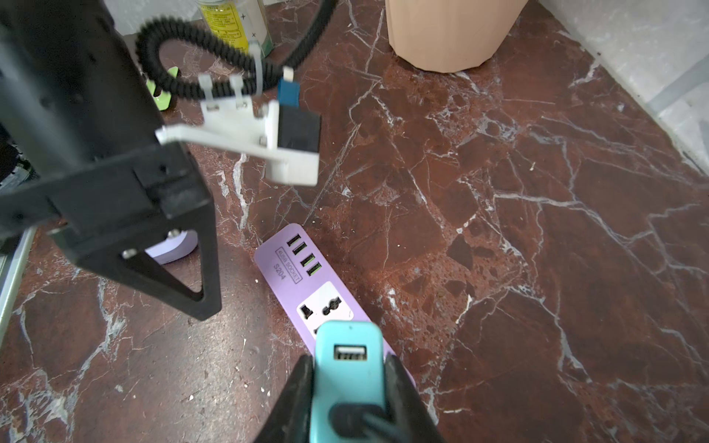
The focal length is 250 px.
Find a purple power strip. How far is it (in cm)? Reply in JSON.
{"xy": [314, 296], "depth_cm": 20.0}
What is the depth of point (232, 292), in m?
0.23
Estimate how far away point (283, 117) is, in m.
0.15
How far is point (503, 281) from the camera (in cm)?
22.4
